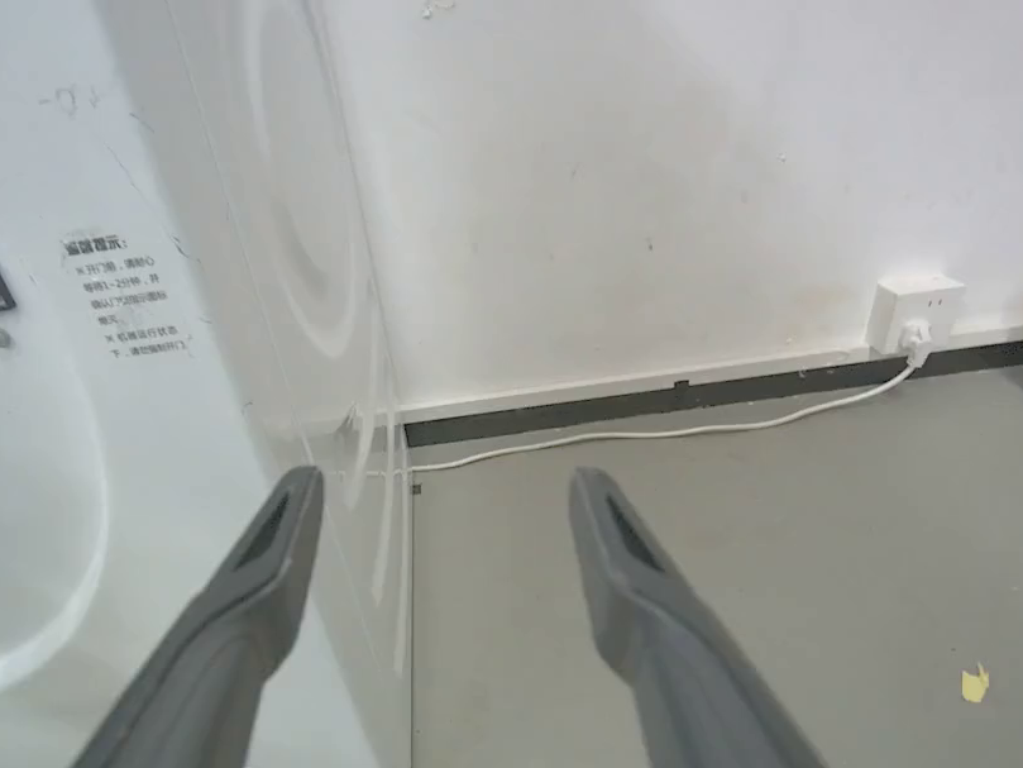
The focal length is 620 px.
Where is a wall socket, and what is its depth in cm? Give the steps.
Location: (923, 299)
Edge pixels: (870, 315), (959, 315)
Apparent size = 959 - 870 = 89 px
Actual size: about 11.0 cm
Depth = focal length * actual size / apparent size = 620 * 11.0 / 89 = 76.6 cm
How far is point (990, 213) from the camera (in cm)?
72.6
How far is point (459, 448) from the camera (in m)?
0.895
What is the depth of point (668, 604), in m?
0.081
